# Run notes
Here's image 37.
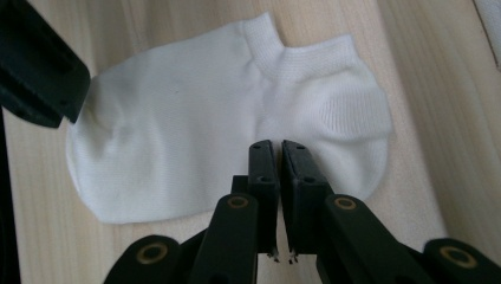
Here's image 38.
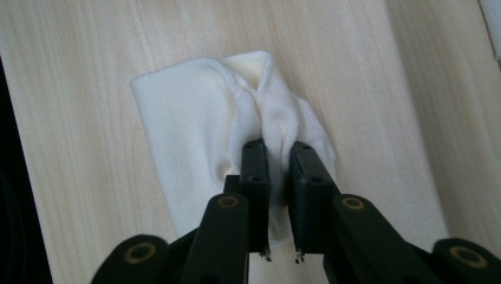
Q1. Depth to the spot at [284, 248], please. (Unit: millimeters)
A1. approximately 125 mm

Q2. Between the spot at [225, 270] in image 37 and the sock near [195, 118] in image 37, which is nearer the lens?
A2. the spot at [225, 270] in image 37

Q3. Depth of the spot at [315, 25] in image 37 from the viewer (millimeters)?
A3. approximately 122 mm

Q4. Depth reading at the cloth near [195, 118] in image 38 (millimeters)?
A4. approximately 96 mm

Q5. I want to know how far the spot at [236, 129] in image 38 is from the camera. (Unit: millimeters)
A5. approximately 94 mm

